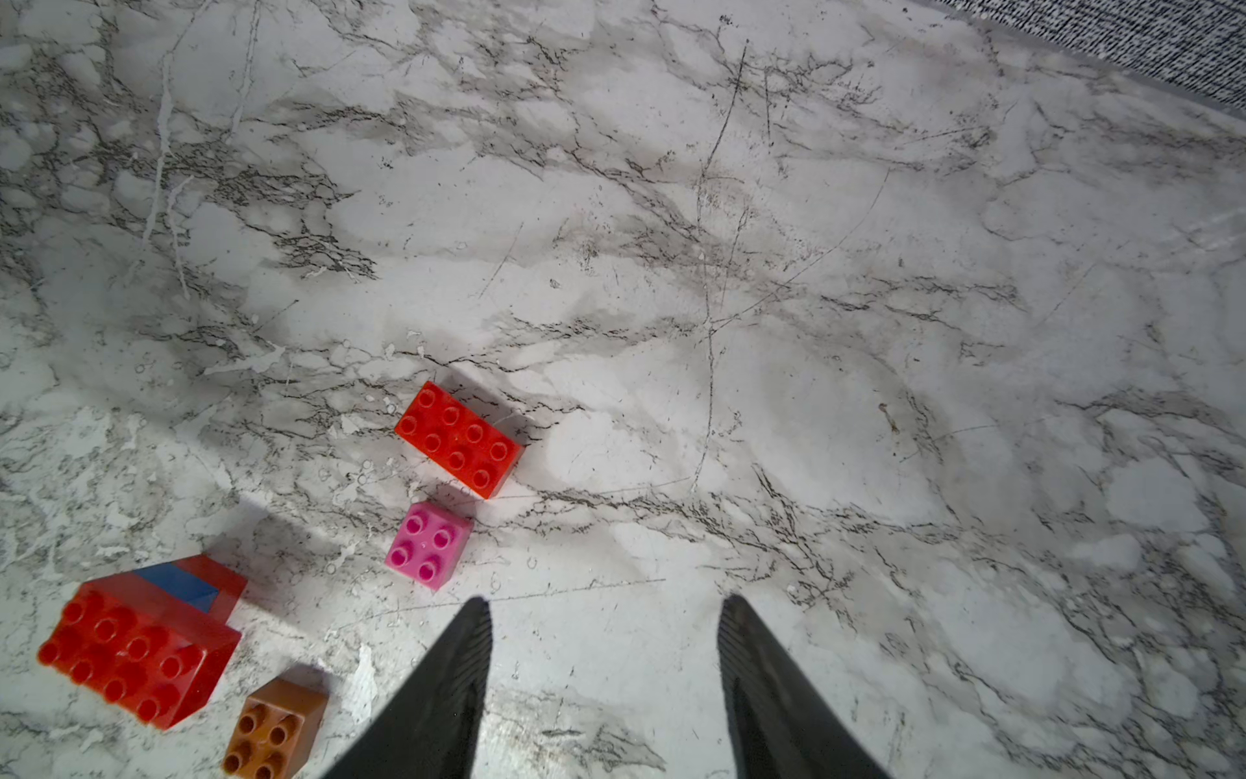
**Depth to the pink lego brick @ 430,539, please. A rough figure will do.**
approximately 9 in

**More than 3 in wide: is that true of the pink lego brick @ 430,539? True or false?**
false

